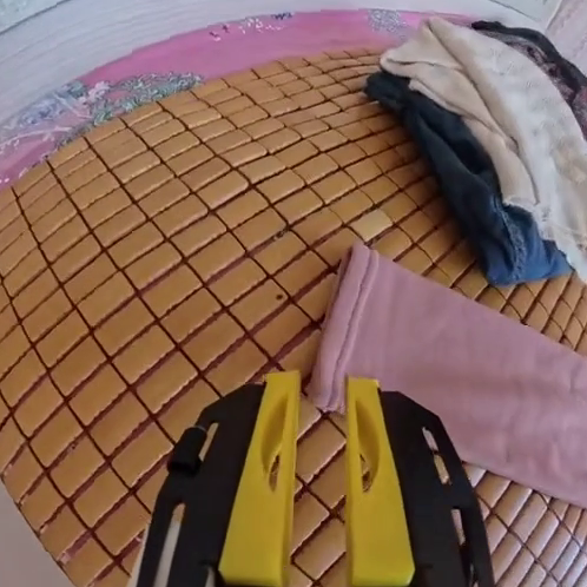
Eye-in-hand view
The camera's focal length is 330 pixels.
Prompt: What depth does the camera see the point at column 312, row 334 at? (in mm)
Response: 200 millimeters from the camera.

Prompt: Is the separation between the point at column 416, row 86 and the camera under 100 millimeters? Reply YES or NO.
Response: NO

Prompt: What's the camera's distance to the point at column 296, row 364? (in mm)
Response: It's about 189 millimeters away.

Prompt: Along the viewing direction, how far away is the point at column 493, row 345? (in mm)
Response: Its depth is about 211 millimeters.

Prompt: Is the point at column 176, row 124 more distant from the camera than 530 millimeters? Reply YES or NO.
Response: NO

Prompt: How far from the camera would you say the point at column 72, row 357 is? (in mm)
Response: 170 millimeters.

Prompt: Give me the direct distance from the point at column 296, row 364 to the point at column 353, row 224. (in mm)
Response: Close to 115 millimeters.

